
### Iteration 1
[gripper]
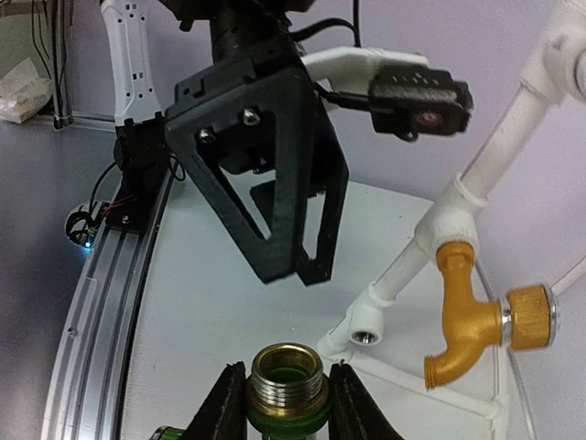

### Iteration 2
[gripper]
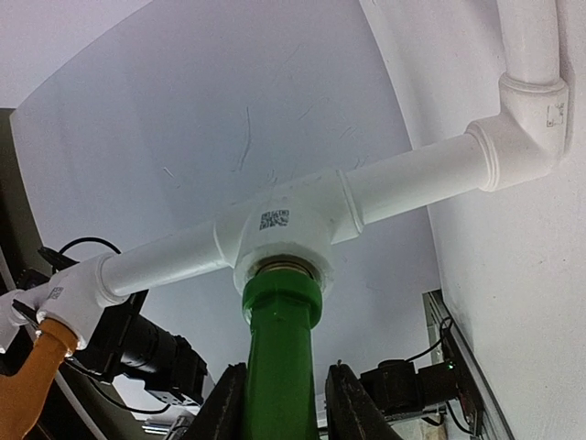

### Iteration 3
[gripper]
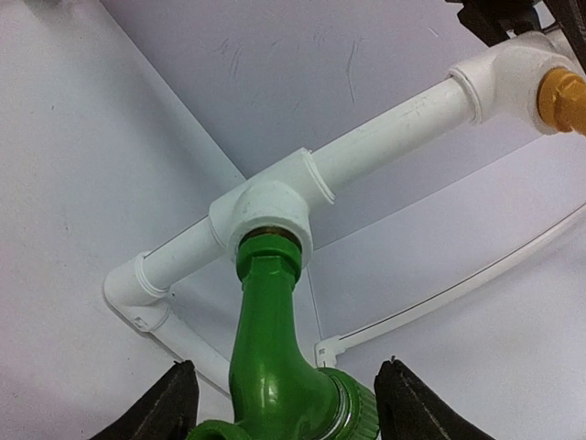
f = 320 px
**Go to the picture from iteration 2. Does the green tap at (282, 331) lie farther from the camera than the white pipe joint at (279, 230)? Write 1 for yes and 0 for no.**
0

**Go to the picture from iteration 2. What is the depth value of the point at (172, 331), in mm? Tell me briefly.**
707 mm.

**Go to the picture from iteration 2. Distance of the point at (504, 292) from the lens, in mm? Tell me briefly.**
231 mm, roughly.

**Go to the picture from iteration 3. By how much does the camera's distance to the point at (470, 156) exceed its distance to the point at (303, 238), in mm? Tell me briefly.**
530 mm farther.

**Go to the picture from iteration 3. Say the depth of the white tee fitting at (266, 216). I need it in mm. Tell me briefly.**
130 mm, roughly.

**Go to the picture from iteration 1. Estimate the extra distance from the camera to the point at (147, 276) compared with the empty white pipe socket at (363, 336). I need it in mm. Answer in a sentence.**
The point at (147, 276) is farther by 116 mm.

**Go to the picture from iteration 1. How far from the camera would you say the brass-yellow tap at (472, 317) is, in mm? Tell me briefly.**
Somewhere near 152 mm.

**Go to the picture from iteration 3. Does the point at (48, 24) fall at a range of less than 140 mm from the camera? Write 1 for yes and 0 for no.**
0

